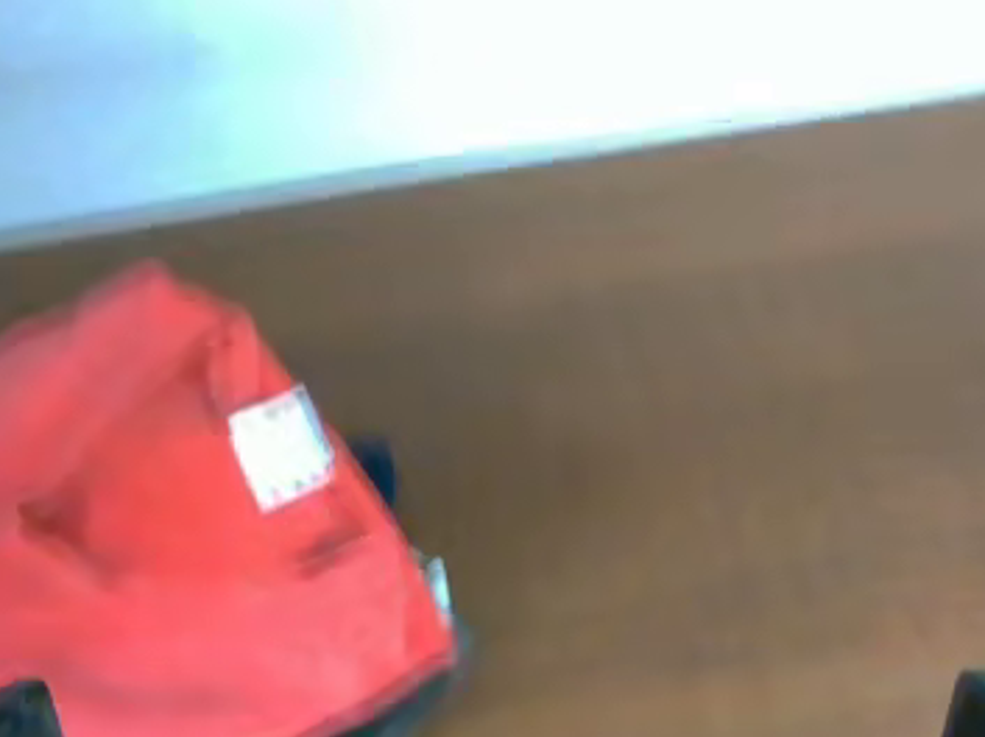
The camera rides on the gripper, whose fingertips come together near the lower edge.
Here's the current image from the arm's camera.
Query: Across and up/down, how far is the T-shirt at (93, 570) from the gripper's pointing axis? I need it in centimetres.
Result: left 15.0 centimetres, then down 12.6 centimetres
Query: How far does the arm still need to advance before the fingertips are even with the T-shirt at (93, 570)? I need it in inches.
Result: ~7.7 inches
